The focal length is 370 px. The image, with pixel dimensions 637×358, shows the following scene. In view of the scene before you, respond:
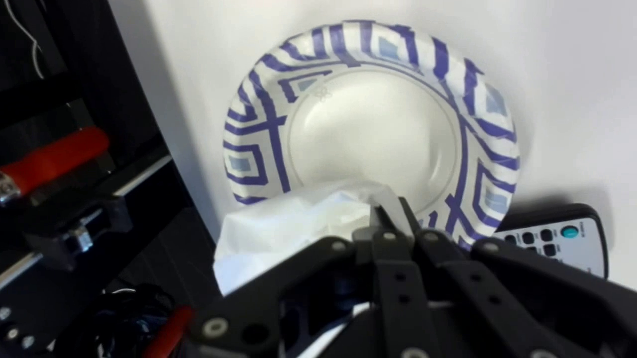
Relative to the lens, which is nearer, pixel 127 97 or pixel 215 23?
pixel 215 23

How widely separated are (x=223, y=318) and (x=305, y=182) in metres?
0.15

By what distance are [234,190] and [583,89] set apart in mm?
186

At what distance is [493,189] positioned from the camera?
17.9cm

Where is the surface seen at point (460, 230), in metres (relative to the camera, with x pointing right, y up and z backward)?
(0.074, -0.027, -0.194)

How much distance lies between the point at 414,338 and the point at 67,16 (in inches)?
45.24

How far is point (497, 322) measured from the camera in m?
0.08

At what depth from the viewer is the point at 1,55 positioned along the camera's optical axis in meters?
1.01

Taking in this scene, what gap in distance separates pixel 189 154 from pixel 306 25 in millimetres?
120

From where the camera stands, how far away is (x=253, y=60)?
0.671ft

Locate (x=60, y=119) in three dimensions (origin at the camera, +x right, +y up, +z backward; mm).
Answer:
(-765, 179, -1073)

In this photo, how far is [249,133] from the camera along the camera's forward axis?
203 millimetres

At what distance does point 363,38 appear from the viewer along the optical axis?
15.7 centimetres

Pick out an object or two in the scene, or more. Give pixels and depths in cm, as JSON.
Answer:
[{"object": "tissue", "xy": [294, 231], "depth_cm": 16.9}, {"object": "bowl", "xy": [370, 129], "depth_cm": 20.8}]

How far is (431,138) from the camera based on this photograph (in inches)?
7.90

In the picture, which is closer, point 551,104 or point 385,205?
point 385,205

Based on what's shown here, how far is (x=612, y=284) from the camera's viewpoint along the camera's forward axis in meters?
0.10

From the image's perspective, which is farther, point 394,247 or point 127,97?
point 127,97
